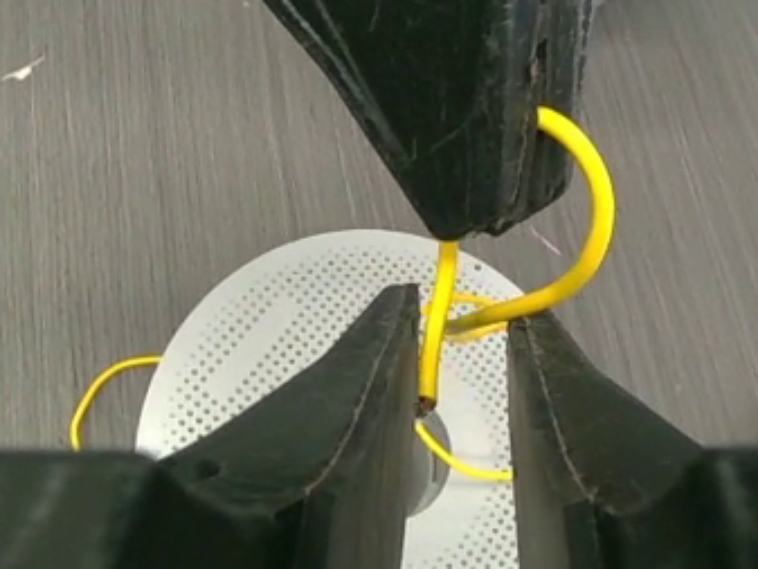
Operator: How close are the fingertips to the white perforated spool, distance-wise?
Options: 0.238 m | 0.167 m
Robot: 0.238 m
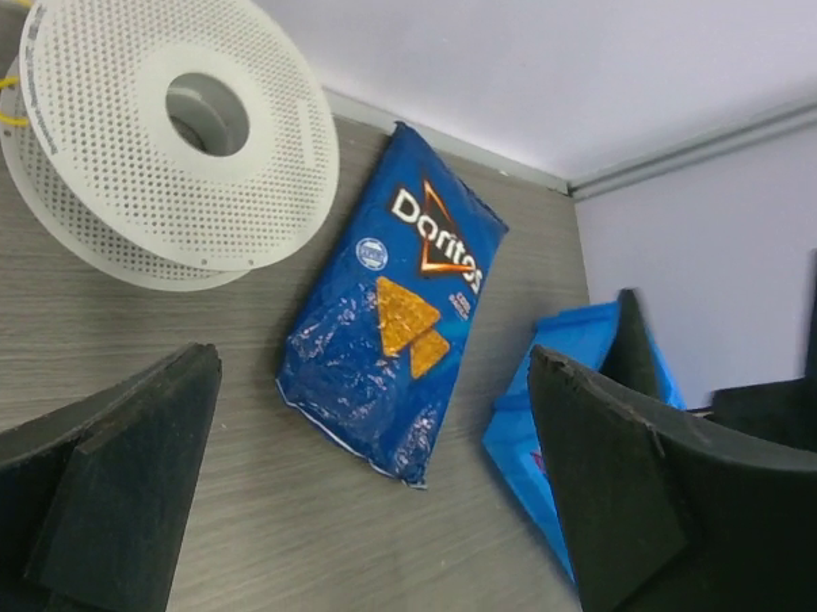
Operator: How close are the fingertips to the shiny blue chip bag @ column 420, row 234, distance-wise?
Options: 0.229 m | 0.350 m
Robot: 0.350 m
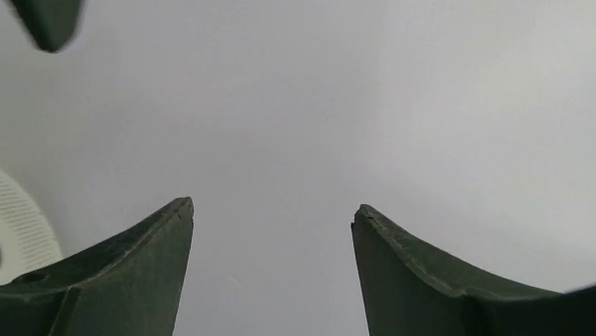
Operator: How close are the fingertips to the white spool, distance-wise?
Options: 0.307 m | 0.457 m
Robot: 0.307 m
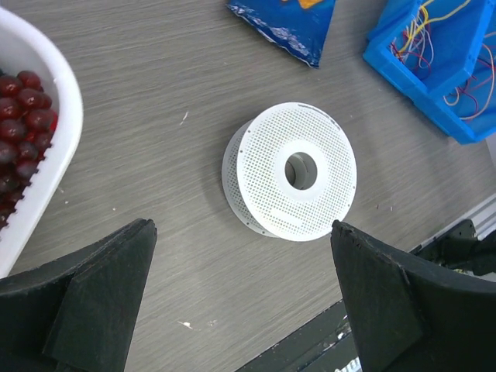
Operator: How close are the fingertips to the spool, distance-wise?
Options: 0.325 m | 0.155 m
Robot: 0.325 m
